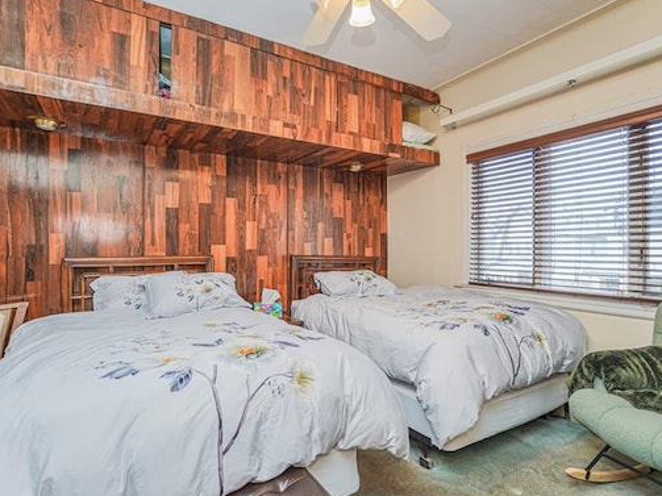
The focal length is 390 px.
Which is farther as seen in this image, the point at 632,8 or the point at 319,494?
the point at 632,8

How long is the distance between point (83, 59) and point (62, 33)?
172 mm

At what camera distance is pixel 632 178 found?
2.59 meters

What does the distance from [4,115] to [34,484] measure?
2393mm

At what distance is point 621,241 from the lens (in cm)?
263

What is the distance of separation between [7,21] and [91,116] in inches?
23.6

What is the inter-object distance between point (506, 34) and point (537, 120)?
2.33 ft

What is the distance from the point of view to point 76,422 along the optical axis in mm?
1195

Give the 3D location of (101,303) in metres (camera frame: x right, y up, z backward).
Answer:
(-1.60, -0.39, -2.76)

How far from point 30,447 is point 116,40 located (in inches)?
95.3

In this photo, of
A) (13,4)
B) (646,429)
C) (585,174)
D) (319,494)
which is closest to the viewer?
(319,494)

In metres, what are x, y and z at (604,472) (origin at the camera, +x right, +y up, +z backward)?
(1.41, -1.16, -1.95)

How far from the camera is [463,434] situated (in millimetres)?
2060

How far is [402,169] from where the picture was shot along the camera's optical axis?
13.7 feet

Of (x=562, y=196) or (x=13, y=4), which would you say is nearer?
(x=13, y=4)

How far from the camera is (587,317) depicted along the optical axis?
2780mm

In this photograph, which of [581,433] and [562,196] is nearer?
[581,433]

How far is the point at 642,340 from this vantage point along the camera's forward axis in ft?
8.13

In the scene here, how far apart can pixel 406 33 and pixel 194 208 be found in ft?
7.29

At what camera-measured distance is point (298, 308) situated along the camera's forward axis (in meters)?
3.56

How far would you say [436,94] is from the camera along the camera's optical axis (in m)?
3.98

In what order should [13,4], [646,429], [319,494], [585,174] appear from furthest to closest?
[585,174] → [13,4] → [646,429] → [319,494]

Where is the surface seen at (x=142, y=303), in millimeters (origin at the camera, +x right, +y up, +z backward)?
(-1321, -388, -2756)
